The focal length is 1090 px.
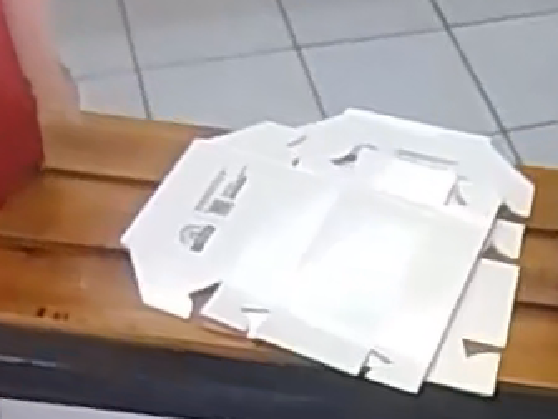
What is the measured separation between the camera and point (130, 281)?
1091 mm

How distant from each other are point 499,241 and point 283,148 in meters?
0.255

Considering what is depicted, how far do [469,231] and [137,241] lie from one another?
0.344m

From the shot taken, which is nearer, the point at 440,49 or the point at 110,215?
the point at 110,215

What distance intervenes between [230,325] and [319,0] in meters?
1.196

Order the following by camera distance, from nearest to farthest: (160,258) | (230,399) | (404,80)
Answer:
(160,258) < (230,399) < (404,80)

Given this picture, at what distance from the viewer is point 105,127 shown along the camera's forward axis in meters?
1.203

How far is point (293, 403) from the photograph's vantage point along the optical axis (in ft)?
4.501

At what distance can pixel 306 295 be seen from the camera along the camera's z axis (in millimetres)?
1068

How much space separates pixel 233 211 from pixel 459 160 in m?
0.254

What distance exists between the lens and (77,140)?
1.188 meters

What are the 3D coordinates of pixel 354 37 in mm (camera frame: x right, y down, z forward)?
(142, -321, 2040)

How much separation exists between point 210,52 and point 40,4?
1.021m

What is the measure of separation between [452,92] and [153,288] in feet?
3.301

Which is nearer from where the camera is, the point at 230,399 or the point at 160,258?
the point at 160,258

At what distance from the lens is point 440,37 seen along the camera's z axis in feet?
6.615

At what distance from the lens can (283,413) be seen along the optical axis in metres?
1.374

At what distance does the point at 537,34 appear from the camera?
2.014m

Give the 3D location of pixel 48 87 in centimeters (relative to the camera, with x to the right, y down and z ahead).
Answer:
(-23.0, -12.2, 111.2)

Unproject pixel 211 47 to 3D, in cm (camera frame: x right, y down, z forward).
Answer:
(-12.2, -29.5, 200.8)

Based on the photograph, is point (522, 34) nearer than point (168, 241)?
No

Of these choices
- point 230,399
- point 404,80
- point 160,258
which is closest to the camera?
point 160,258

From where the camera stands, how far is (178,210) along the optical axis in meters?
1.138
